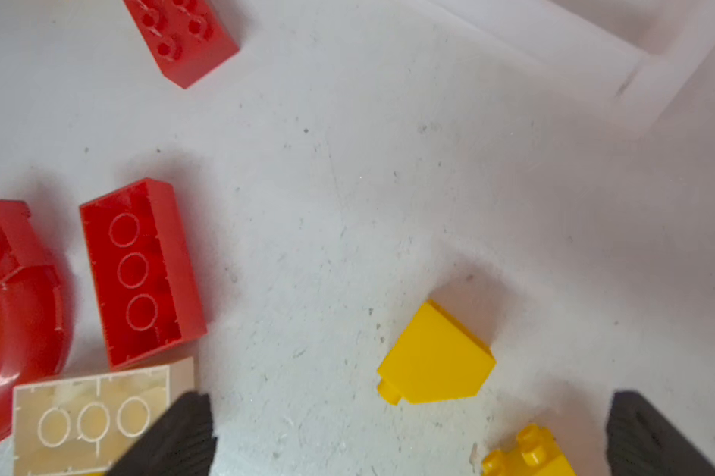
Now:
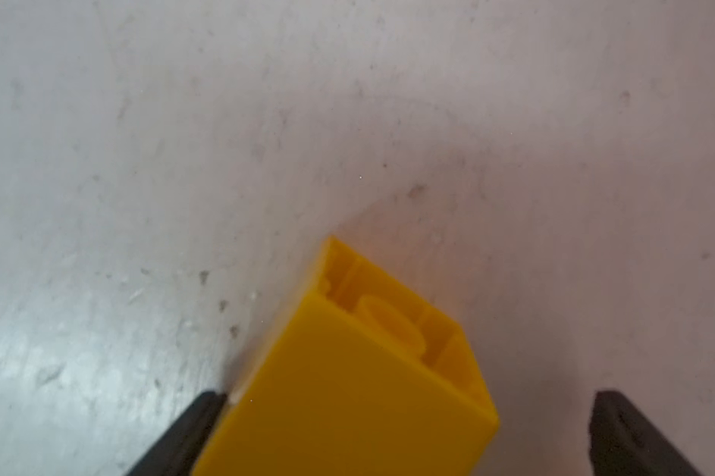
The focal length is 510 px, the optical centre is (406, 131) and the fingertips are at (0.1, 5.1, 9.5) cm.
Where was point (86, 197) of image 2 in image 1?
[323, 270]
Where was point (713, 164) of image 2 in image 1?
[615, 276]
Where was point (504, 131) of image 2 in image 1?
[510, 253]
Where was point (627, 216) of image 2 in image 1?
[573, 298]
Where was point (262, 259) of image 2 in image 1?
[397, 304]
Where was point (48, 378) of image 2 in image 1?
[298, 354]
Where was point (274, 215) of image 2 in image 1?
[403, 284]
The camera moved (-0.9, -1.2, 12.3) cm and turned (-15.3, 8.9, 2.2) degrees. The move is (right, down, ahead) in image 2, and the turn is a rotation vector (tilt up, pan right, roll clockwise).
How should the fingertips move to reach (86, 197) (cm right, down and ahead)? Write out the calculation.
Same point in image 1: (323, 270)
Lens distortion: small
Corrected for the turn = (323, 270) rotated by (15.3, -8.9, -2.2) degrees = (246, 137)
Shift in x = 246 - 86 = 160 px
Pixels from centre = 246 - 406 = -160 px
Depth = (focal length * move right - pixels from centre * move ahead) / shift = (510 * (-0.9) - (-160) * 12.3) / 160 = (-459 - (-1968)) / 160 = 1509 / 160 = 9.4 cm
Right of the camera = (x - centre x) * depth / focal length = (86 - 406) * 9.4 / 510 = -5.9 cm
Down from the camera = (y - centre y) * depth / focal length = (197 - 131) * 9.4 / 510 = 1.2 cm
Offset = (right, down, depth) - fingertips = (-5.9, 1.2, 9.4) - (0.1, 5.1, 9.5) = (-6.0, -3.9, -0.1) cm
Between the fingers? no
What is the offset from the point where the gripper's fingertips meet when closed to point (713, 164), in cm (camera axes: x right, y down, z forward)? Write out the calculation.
Same point in image 1: (615, 276)
Lens distortion: small
Corrected for the turn = (615, 276) rotated by (15.3, -8.9, -2.2) degrees = (524, 126)
Shift in x = 524 - 713 = -189 px
Pixels from centre = 524 - 406 = 118 px
Depth = (focal length * move right - pixels from centre * move ahead) / shift = (510 * (-0.9) - 118 * 12.3) / (-189) = (-459 - 1451.4) / (-189) = -1910.4 / (-189) = 10.1 cm
Right of the camera = (x - centre x) * depth / focal length = (713 - 406) * 10.1 / 510 = 6.1 cm
Down from the camera = (y - centre y) * depth / focal length = (164 - 131) * 10.1 / 510 = 0.7 cm
Offset = (right, down, depth) - fingertips = (6.1, 0.7, 10.1) - (0.1, 5.1, 9.5) = (6.0, -4.4, 0.6) cm
Between the fingers? no
